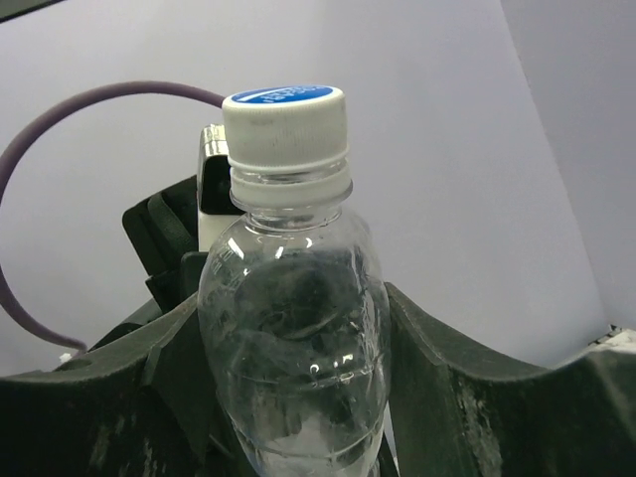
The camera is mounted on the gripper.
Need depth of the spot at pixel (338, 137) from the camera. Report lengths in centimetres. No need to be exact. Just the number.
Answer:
8
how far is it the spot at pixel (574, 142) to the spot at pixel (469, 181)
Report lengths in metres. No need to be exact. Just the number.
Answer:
0.19
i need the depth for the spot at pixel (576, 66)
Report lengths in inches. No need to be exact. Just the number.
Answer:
24
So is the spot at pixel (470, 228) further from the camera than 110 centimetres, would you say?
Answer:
nope
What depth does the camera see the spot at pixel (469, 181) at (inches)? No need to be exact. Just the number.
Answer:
28
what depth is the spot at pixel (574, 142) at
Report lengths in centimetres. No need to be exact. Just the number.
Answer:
68
